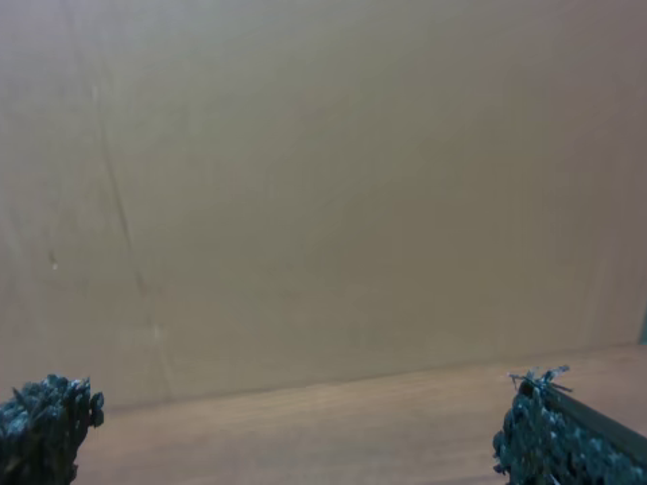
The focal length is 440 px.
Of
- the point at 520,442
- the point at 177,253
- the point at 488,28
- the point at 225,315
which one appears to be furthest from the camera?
the point at 225,315

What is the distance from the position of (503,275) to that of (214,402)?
42.4cm

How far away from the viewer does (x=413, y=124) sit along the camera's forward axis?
49.1 centimetres

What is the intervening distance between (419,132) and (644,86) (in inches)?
10.02

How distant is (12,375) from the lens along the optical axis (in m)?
0.56

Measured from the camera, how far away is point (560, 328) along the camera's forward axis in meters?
0.62

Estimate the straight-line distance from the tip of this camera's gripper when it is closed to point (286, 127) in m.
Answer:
0.42

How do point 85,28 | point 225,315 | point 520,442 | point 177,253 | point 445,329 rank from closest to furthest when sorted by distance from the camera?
point 520,442 < point 85,28 < point 177,253 < point 225,315 < point 445,329

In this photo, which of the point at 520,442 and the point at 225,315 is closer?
the point at 520,442

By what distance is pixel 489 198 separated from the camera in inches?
21.05

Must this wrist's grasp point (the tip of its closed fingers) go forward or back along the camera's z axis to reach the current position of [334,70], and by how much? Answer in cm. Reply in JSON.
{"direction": "forward", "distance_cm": 36.7}

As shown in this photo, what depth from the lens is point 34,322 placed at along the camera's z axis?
1.771 ft

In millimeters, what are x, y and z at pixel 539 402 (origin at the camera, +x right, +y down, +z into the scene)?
(41, 31, 85)

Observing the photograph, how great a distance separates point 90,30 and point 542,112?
0.49 m

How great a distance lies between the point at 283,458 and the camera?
502 millimetres

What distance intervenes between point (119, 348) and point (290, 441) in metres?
0.25

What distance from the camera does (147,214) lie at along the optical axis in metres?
0.50

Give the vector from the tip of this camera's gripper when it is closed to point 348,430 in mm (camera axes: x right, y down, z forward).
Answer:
(35, 195, 440)

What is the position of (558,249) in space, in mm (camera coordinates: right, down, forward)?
(300, 9, 571)

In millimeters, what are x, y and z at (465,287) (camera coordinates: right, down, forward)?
(185, 59, 580)

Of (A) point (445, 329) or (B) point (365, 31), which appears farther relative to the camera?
(A) point (445, 329)

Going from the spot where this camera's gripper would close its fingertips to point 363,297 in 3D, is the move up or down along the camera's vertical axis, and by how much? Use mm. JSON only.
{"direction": "down", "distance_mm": 36}

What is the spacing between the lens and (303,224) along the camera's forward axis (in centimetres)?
52.5

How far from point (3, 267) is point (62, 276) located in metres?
0.07

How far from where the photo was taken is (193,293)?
0.55 m

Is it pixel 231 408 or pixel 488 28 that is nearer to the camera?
pixel 488 28

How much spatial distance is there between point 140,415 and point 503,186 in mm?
558
